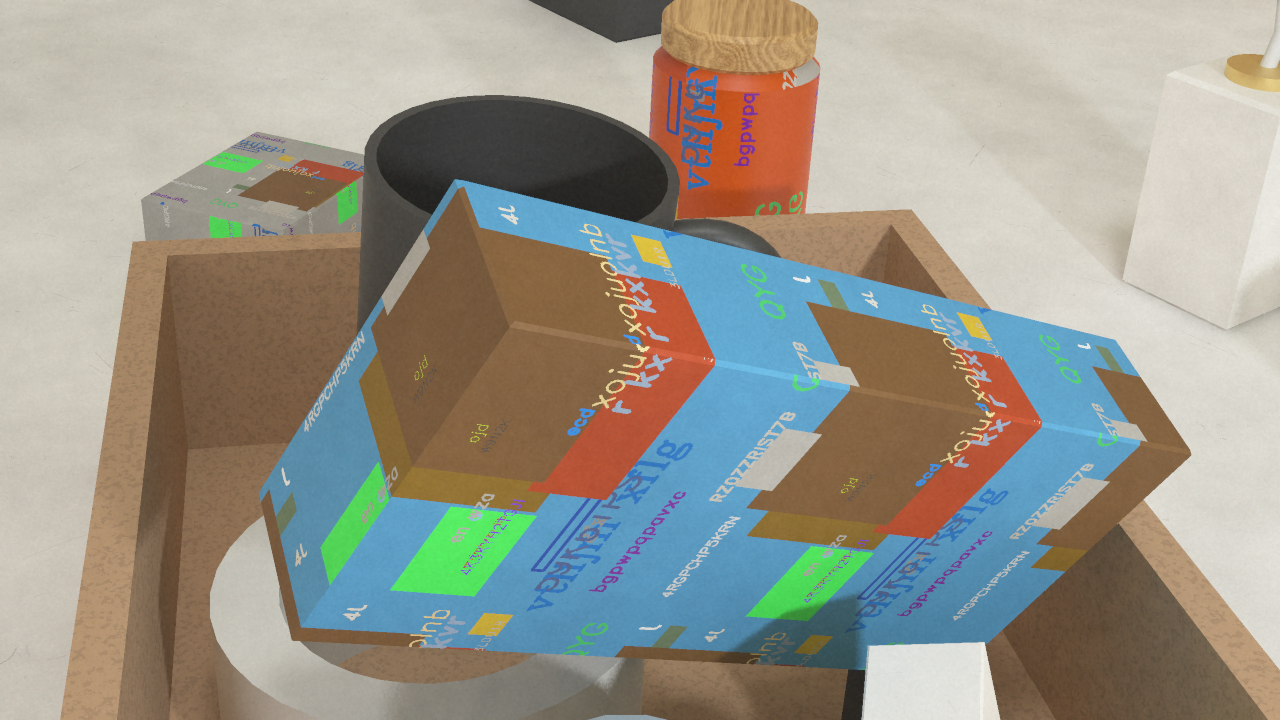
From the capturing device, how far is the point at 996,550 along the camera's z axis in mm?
375

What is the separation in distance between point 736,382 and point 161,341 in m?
0.241

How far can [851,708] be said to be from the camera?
42.3 centimetres

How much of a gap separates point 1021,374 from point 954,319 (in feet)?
0.060

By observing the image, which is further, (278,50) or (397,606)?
(278,50)

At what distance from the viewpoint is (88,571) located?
0.376 m

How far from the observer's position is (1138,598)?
40.4 centimetres

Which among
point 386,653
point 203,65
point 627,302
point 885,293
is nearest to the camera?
point 627,302

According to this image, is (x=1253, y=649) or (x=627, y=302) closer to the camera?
(x=627, y=302)

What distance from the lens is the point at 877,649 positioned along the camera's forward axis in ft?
1.104

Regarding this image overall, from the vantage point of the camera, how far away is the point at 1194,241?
2.179ft

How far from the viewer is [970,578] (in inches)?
14.99

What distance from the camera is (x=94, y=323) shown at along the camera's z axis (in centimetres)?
62.8

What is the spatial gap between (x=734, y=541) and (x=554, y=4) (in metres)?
0.687

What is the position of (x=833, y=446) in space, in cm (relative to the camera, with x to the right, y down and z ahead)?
(3.8, 1.7, 32.1)

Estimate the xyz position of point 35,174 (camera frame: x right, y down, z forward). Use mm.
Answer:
(-272, -84, 744)

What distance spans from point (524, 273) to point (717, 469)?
0.062 meters
